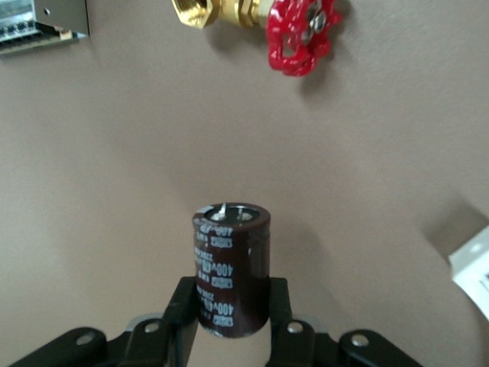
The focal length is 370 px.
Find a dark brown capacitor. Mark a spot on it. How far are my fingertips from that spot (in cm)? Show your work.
Where the fingertips would meet: pixel (232, 312), depth ≈ 16.4 cm
Dark brown capacitor: pixel (232, 230), depth ≈ 12.9 cm
Forward = object depth - fingertip depth = 12.9 - 16.4 = -3.5 cm
Right of the fingertips ≈ 0.2 cm
Down from the fingertips ≈ -4.2 cm
Total distance = sqrt(forward^2 + right^2 + down^2) = sqrt((-3.5)^2 + 0.2^2 + (-4.2)^2) = 5.5 cm
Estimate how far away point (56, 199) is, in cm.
26.8
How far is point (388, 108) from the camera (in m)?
0.178
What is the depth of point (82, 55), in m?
0.243
